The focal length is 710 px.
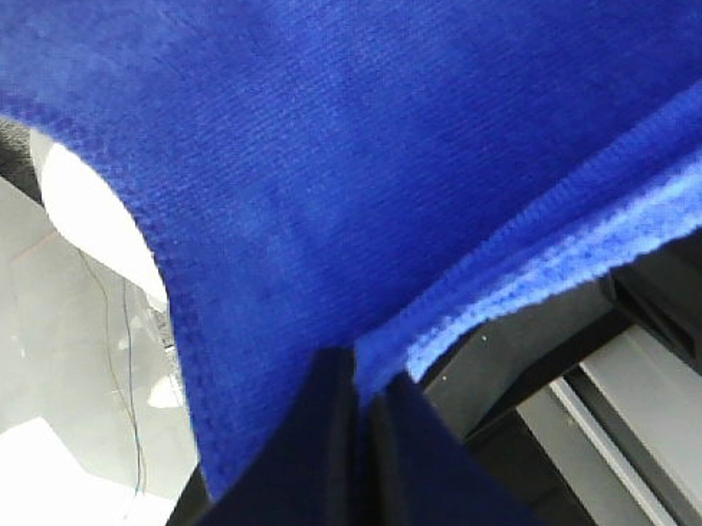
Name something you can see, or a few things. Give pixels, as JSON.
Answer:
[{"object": "towel", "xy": [370, 117]}]

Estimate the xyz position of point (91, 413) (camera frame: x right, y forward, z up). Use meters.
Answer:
(-0.274, 0.768, -0.158)

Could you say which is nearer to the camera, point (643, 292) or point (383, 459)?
point (383, 459)

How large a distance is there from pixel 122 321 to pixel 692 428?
77.4cm

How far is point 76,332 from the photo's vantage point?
0.848 metres

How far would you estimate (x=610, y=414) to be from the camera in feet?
1.132

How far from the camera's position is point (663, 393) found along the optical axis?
1.028ft

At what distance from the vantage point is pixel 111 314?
93.2cm

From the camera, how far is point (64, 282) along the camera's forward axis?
2.944 ft

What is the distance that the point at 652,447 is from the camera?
1.028ft

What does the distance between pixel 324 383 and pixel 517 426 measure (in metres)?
0.238

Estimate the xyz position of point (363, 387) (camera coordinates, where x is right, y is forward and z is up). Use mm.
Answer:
(2, 103, -18)

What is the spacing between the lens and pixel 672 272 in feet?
0.720

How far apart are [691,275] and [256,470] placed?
0.173m

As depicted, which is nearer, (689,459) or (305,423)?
(305,423)

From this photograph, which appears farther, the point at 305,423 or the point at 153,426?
the point at 153,426

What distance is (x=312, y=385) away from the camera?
103 millimetres

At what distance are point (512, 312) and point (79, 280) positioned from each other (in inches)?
30.38
